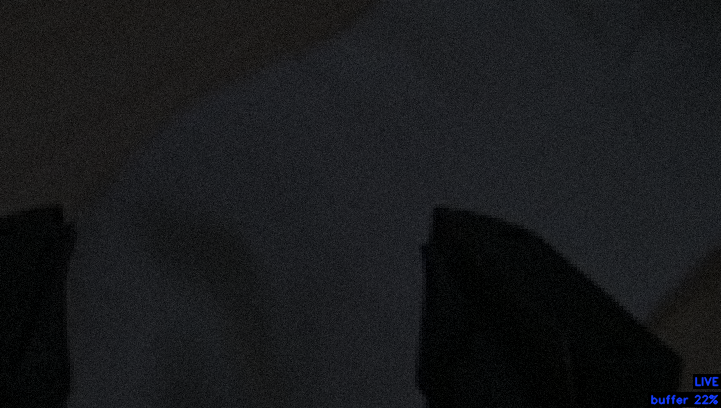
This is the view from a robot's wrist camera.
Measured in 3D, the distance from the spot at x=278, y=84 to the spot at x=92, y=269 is 0.056 m.
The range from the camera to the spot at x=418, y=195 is 0.170 m.
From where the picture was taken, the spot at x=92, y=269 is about 0.133 m away.
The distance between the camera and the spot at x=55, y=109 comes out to 0.167 m.
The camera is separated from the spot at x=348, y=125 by 0.172 m.
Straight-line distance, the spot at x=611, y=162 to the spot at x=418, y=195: 0.044 m.
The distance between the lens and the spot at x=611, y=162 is 0.190 m.
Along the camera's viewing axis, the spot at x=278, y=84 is 0.170 m out.
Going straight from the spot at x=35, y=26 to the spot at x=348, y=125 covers 0.068 m.
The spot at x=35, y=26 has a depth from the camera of 0.177 m.
